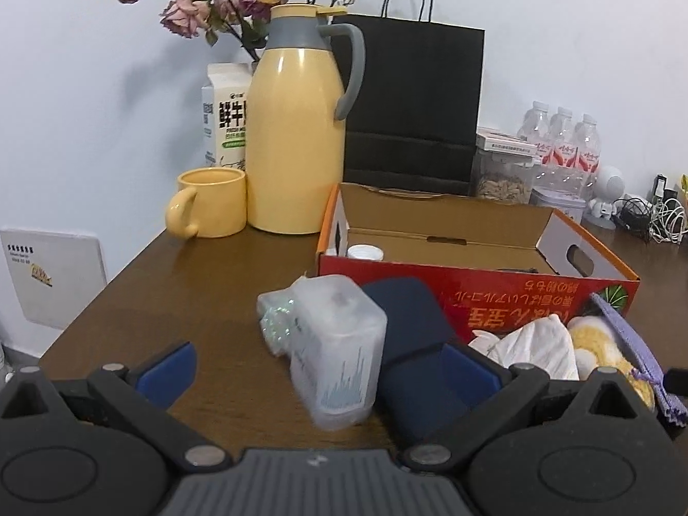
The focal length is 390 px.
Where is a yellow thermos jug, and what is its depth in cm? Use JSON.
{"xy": [299, 105], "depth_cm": 45.9}
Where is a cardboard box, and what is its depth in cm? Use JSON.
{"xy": [525, 279], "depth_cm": 29.6}
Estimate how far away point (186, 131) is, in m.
0.744
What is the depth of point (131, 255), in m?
0.874
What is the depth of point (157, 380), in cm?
10.6
